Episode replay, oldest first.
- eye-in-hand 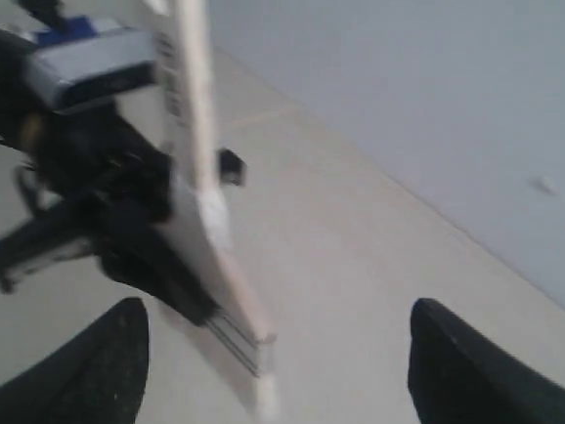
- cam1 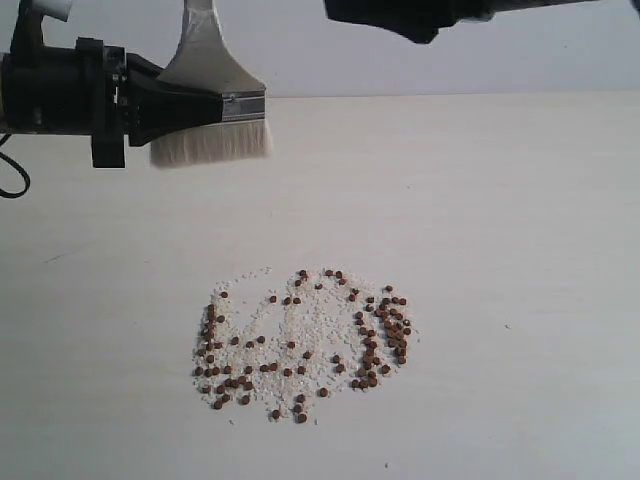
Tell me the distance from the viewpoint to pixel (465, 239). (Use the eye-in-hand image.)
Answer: 0.633 m
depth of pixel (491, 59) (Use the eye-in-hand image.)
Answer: 0.517 m
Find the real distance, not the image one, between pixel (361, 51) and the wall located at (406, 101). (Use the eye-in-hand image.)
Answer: 0.112 m
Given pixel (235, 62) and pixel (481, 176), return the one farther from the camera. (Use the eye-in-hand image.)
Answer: pixel (235, 62)
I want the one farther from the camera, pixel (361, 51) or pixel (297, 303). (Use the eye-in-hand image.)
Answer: pixel (361, 51)
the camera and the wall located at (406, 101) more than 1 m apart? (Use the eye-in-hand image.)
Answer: no
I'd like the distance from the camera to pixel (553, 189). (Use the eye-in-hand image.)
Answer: 0.504 m
